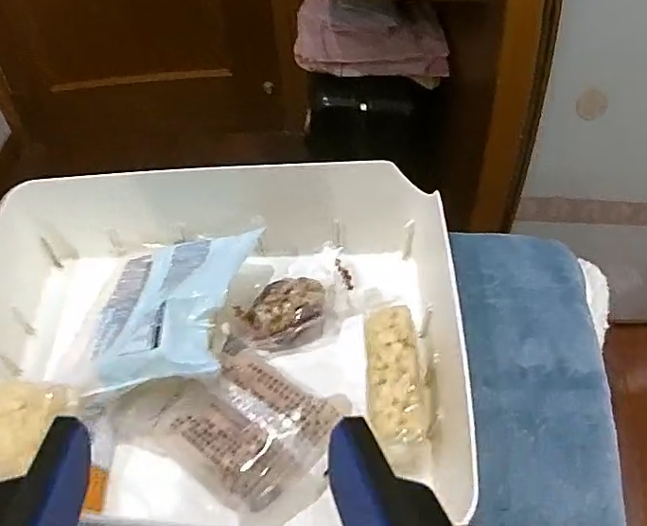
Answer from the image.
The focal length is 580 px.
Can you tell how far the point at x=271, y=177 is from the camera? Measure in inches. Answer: 15.4 in
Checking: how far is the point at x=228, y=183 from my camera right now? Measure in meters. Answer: 0.396 m
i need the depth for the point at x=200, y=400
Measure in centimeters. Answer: 33.4 cm
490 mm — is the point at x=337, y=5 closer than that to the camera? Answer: no
